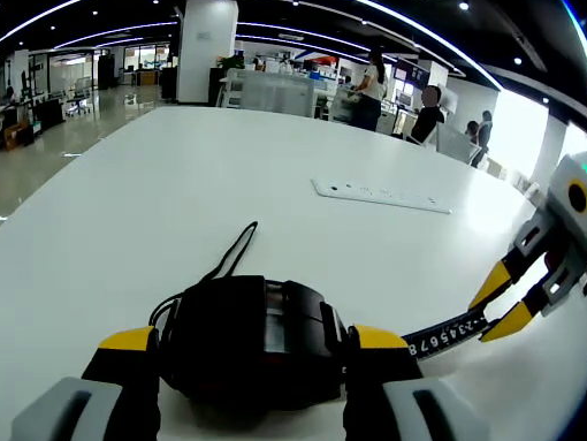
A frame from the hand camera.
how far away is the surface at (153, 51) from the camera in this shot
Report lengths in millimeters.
4247 mm
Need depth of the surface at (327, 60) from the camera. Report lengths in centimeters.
526.7 cm
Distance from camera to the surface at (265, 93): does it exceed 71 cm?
yep
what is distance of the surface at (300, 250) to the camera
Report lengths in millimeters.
242 mm
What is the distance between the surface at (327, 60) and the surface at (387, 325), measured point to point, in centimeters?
666.1 cm
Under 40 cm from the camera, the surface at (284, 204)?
yep
